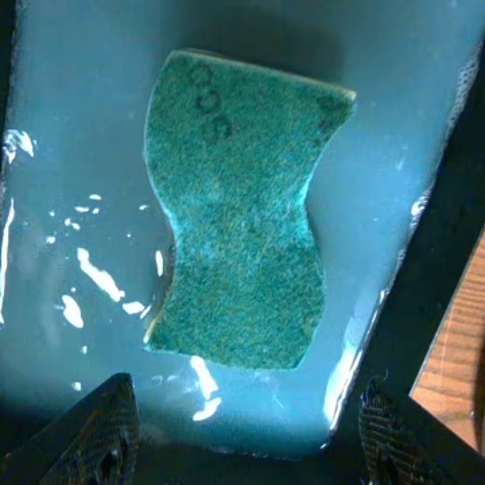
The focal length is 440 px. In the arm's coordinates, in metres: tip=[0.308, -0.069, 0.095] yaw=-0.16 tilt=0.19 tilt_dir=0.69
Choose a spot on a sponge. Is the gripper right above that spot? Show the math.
Sponge: at (240, 222)
Spot straight below the gripper: (220, 260)
Error right in the image ≈ 0.009 m
Error up in the image ≈ 0.016 m
Image right, in the arm's axes = (cos(yaw), sin(yaw)) = (cos(-0.16), sin(-0.16)) = (0.987, -0.159)
Image up, in the arm's axes = (-sin(yaw), cos(yaw)) = (0.159, 0.987)
Move = error right × image right + error up × image up = 0.009 × (0.987, -0.159) + 0.016 × (0.159, 0.987) = (0.011, 0.014) m
Target = tip + move = (0.308, -0.069) + (0.011, 0.014) = (0.319, -0.055) m
Distance to move = √(0.011² + 0.014²) = 0.018 m
Lined up (within 0.02 m)? 0.018 < 0.02, so yes
